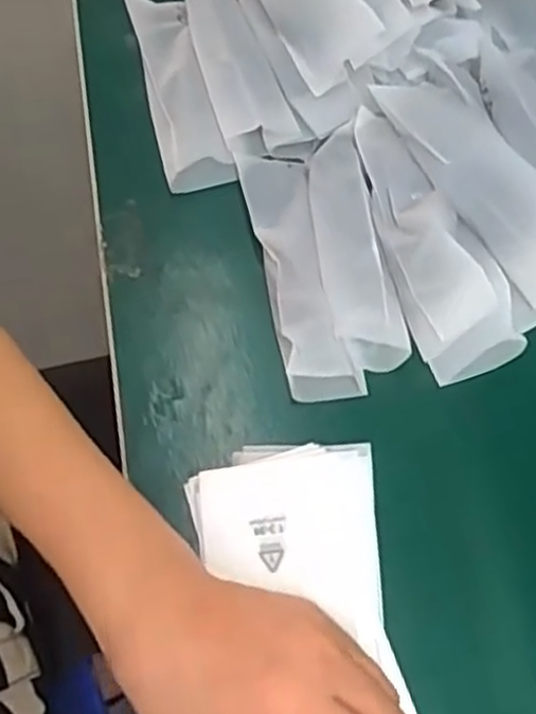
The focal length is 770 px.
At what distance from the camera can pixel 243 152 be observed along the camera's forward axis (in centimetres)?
45.7

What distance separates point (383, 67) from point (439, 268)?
0.145 meters

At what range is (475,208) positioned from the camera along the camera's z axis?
16.92 inches

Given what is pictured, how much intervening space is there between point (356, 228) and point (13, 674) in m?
0.290

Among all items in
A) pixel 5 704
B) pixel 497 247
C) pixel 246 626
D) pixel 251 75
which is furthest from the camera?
pixel 251 75

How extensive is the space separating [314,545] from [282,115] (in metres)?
0.253

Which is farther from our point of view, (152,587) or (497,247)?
(497,247)

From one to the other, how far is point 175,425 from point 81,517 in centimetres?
8.5

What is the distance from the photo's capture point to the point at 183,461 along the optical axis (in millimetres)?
416

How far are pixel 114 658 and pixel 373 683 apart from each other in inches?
4.09

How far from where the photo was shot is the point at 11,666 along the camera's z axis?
1.311 ft

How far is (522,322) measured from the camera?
1.431 ft

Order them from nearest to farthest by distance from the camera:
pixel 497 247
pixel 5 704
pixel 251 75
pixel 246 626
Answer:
pixel 246 626 → pixel 5 704 → pixel 497 247 → pixel 251 75

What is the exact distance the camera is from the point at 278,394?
0.429m

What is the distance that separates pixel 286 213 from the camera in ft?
1.446

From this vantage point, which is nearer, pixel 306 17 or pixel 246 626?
pixel 246 626

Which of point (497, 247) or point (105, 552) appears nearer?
point (105, 552)

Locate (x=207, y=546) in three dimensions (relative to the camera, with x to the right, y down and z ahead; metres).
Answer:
(-0.028, 0.089, 0.380)

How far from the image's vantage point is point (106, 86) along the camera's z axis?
0.545m

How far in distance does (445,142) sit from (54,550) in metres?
0.299

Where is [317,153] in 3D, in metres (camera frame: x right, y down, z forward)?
(0.031, -0.126, 0.462)

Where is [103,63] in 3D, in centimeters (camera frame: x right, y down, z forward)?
(-12.0, -21.6, 55.1)

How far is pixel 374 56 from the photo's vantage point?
1.493ft
